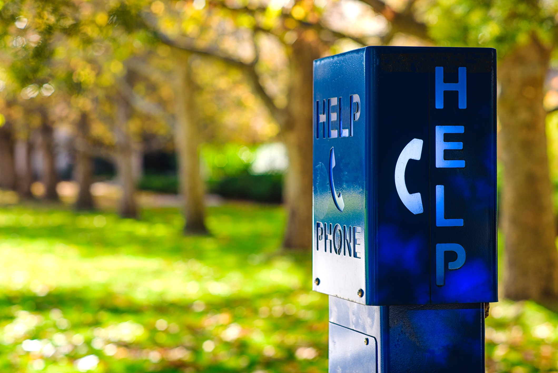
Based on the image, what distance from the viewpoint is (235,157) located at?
65.0m

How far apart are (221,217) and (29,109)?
721cm

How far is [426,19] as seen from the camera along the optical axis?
1576 centimetres

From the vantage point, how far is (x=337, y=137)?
15.3 ft

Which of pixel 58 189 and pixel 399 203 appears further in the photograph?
pixel 58 189

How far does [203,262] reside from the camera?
2223cm

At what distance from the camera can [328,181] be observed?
477 cm

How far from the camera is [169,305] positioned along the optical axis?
50.9 ft

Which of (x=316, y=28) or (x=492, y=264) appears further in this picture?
(x=316, y=28)

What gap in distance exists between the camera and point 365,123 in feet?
14.2

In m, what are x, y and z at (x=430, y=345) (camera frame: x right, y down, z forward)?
(0.53, 0.55, 4.46)

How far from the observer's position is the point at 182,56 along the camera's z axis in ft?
93.2

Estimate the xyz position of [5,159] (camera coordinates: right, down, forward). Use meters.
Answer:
(-11.66, -1.13, 54.62)

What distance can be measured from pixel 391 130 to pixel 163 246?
889 inches

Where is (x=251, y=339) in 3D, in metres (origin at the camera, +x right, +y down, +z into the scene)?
(-0.27, 1.46, 12.27)

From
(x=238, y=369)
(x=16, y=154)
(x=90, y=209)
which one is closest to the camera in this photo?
(x=238, y=369)

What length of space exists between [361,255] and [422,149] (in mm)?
416

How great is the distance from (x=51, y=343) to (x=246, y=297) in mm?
4989

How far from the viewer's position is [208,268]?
21047 mm

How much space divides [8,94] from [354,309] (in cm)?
1180

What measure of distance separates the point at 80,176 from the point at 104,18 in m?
27.6

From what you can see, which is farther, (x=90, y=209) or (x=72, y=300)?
(x=90, y=209)

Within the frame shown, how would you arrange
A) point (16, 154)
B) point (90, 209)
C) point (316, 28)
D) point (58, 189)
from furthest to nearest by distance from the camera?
point (16, 154) > point (58, 189) > point (90, 209) > point (316, 28)
